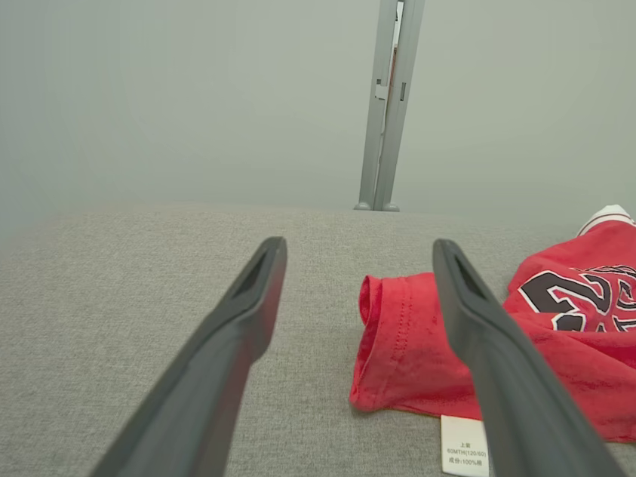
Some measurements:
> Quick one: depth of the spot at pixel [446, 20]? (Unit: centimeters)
64.9 cm.
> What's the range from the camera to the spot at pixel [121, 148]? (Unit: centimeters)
73.5 cm.
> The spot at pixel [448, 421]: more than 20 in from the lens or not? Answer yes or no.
No.
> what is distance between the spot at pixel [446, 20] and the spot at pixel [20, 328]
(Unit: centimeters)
74.9 cm.
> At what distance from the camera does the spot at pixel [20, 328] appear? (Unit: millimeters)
277 mm.
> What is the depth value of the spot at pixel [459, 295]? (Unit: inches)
3.2 in.
